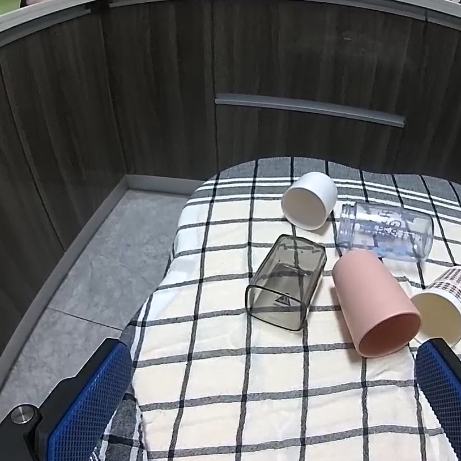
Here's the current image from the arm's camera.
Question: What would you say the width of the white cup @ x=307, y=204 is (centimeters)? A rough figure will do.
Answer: 7

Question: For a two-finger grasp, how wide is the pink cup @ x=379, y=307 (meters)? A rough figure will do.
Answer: 0.07

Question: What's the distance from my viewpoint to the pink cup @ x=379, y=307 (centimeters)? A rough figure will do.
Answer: 32

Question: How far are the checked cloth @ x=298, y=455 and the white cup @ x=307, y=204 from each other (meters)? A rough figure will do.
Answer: 0.32

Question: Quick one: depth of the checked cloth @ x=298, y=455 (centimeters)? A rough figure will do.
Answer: 28

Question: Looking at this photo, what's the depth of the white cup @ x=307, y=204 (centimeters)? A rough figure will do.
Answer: 47

